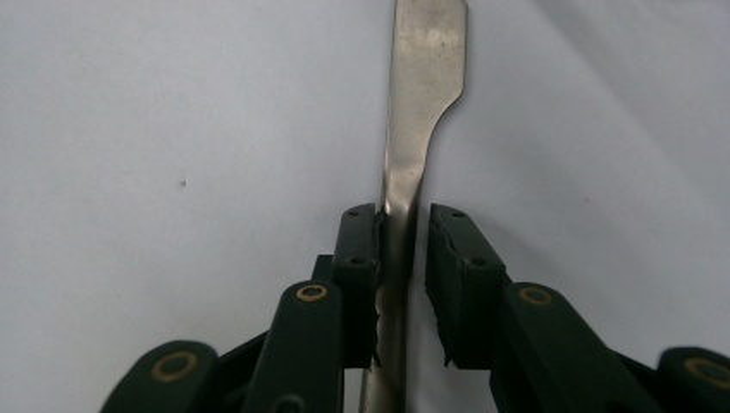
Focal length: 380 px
(1) how far is it the surface at [665, 18] to the surface at [462, 222]
Solution: 86 millimetres
(2) Distance of the surface at [665, 18] from the lens?
Solution: 103 millimetres
(3) is the surface at [24, 319] nearer to camera compared to the surface at [515, 393]
Write 1 for yes and 0 for no.
Solution: 0
(4) how much behind the surface at [439, 277] is the surface at [470, 121]
Solution: 26 millimetres
(5) If I drew a straight line from the surface at [439, 277] to the surface at [470, 121], how long would it be?
Solution: 49 millimetres
